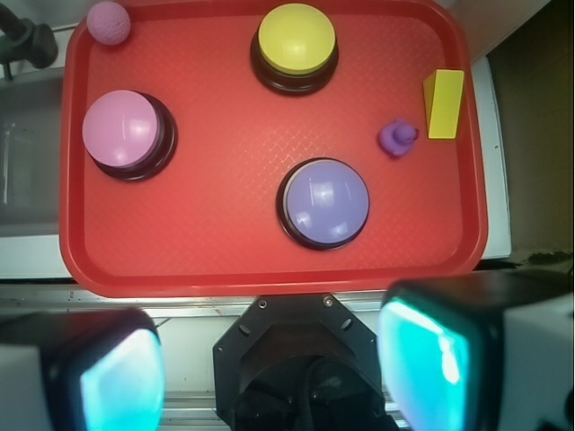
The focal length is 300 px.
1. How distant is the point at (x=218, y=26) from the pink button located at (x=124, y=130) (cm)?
14.9 centimetres.
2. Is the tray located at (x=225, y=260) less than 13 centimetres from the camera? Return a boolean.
False
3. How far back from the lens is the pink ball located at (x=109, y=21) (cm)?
26.0 centimetres.
